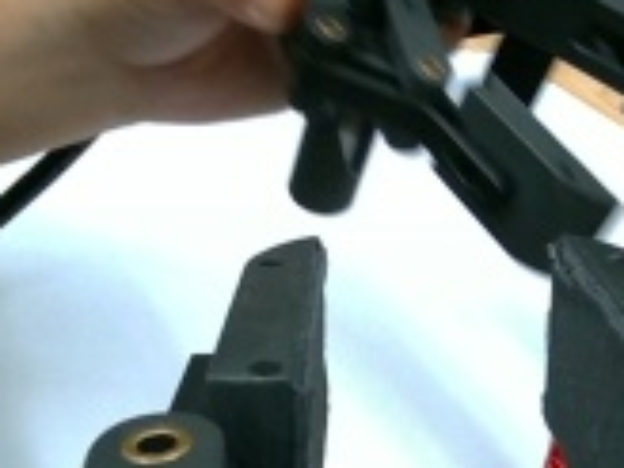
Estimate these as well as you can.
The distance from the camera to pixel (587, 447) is 3 inches.
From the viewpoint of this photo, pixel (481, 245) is 19 inches away.
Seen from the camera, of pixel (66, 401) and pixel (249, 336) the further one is pixel (66, 401).
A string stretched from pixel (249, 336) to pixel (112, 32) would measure 8 inches.
